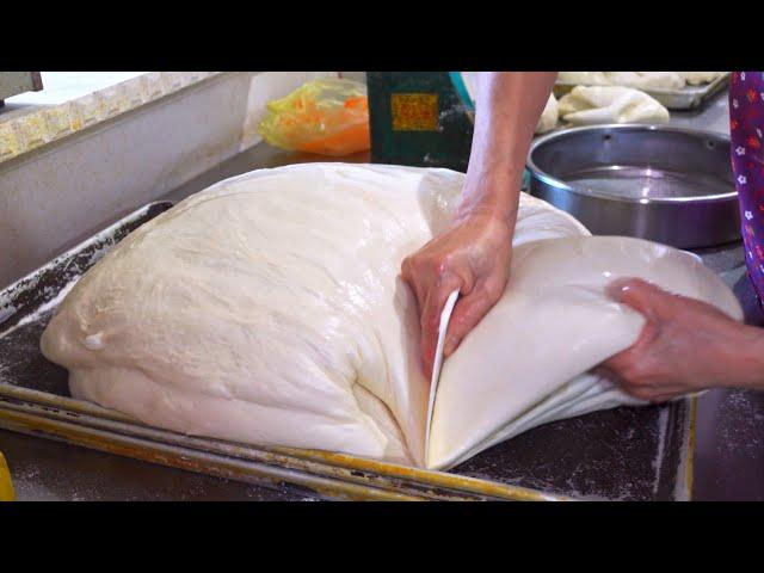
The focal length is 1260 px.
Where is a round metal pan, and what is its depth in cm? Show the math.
Location: (640, 182)
Opposite edges: (528, 160), (735, 201)
Span in the image = sqrt((735 - 528)^2 + (201 - 160)^2) = 211 px
Real span: about 29.4 cm
Depth = focal length * real span / span in the image = 1260 * 29.4 / 211 = 175.6 cm
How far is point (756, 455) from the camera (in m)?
1.300
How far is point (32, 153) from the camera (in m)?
1.568
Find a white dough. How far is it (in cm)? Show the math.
Location: (346, 316)
Opposite edges: (45, 331), (738, 316)
Span in the image = sqrt((738 - 45)^2 + (331 - 316)^2) = 693 px
Real span: about 70.3 cm
Depth = focal length * real span / span in the image = 1260 * 70.3 / 693 = 127.8 cm
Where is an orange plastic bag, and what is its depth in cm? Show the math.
Location: (320, 118)
Opposite edges: (259, 125), (368, 114)
Span in the image = sqrt((368 - 259)^2 + (125 - 114)^2) = 110 px
Real span: about 16.8 cm
Depth = focal length * real span / span in the image = 1260 * 16.8 / 110 = 192.4 cm
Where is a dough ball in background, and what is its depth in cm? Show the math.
Location: (610, 106)
Opposite edges: (560, 104), (667, 110)
Span in the image = sqrt((667 - 560)^2 + (110 - 104)^2) = 107 px
Real span: about 17.1 cm
Depth = focal length * real span / span in the image = 1260 * 17.1 / 107 = 201.4 cm
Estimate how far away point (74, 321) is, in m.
1.322
